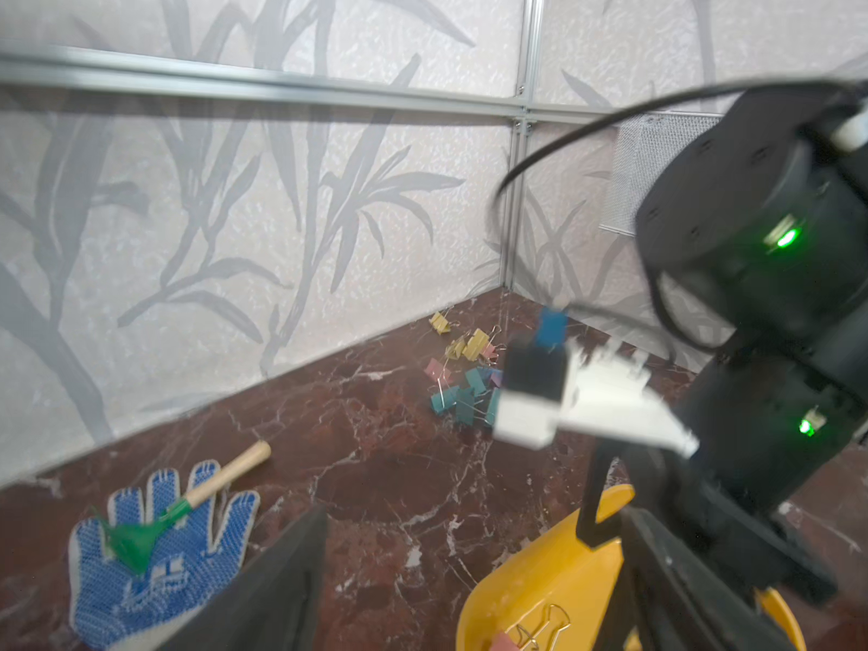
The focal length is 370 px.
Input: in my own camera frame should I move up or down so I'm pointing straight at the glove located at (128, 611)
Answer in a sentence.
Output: For the fingers to point right at the glove located at (128, 611), the wrist-cam view says move down.
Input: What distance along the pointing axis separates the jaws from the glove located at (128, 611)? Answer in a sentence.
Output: The gripper's remaining advance to be level with the glove located at (128, 611) is 4.3 inches.
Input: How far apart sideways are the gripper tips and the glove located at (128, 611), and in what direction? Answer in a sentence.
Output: With respect to the gripper tips, the lateral displacement of the glove located at (128, 611) is 11.3 inches to the left.
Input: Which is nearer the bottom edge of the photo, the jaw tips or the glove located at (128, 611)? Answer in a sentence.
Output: The glove located at (128, 611) is nearer the bottom of the photo than the jaw tips.
